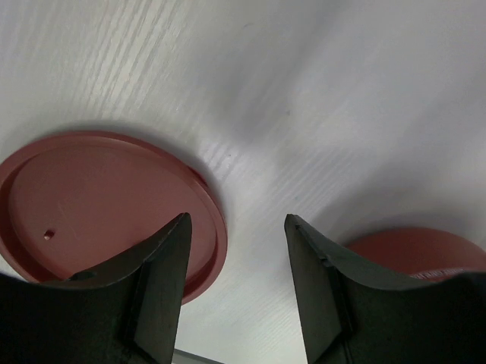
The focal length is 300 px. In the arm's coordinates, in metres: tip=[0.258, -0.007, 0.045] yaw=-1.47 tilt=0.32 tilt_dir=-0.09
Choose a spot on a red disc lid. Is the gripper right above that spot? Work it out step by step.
Red disc lid: at (85, 195)
Where the gripper would land: (237, 184)
Gap right in the picture ≈ -0.091 m
Gap up in the picture ≈ -0.005 m
Picture right, in the arm's axes = (cos(yaw), sin(yaw)) = (cos(-1.47), sin(-1.47)) = (0.101, -0.995)
Picture up, in the arm's axes = (-sin(yaw), cos(yaw)) = (0.995, 0.101)
Move = gap right × picture right + gap up × picture up = -0.091 × (0.101, -0.995) + (-0.005) × (0.995, 0.101) = (-0.014, 0.090) m
Goal = tip + move = (0.258, -0.007) + (-0.014, 0.090) = (0.244, 0.083) m
Distance to move = √((-0.014)² + 0.090²) = 0.091 m
Lined up (within 0.02 m)? 0.091 ≥ 0.02, so no
